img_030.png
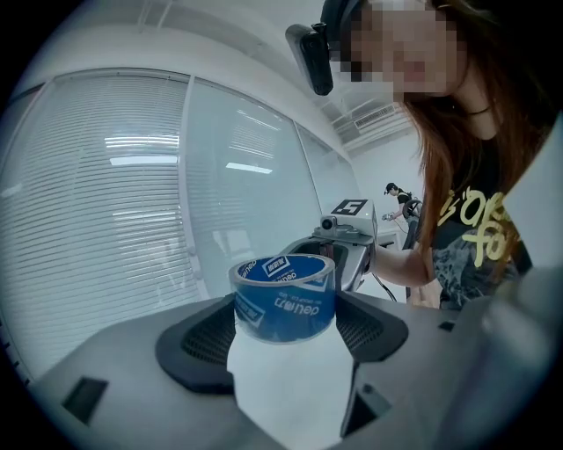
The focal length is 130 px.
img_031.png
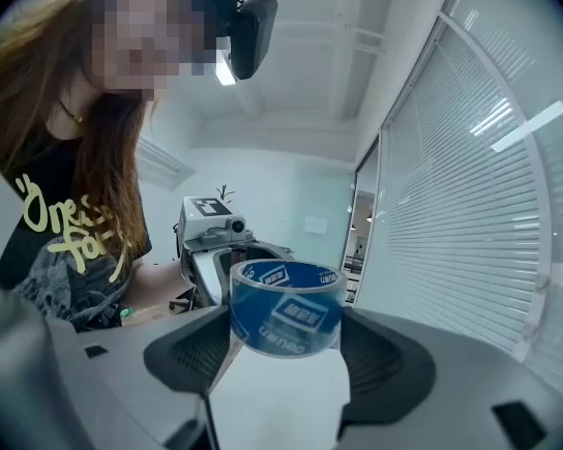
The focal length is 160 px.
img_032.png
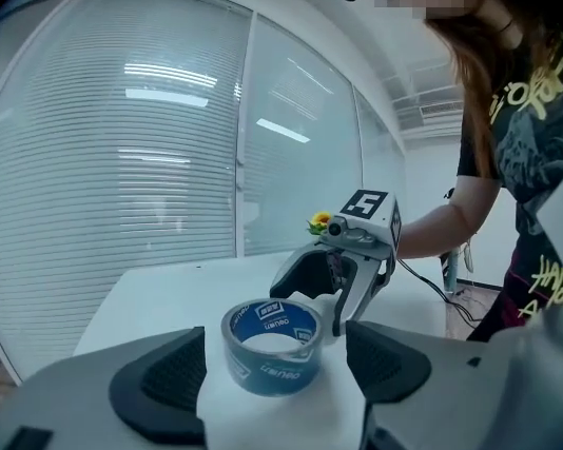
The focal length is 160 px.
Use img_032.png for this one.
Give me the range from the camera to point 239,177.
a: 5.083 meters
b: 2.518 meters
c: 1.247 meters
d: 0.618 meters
d
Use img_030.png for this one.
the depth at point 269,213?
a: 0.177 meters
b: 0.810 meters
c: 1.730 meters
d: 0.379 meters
b
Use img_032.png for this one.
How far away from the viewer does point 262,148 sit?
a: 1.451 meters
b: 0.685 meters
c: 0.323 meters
b
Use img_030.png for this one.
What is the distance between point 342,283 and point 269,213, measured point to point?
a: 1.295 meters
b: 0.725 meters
b
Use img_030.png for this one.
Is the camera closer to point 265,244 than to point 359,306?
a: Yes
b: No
b
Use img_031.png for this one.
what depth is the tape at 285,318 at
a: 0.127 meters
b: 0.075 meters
b
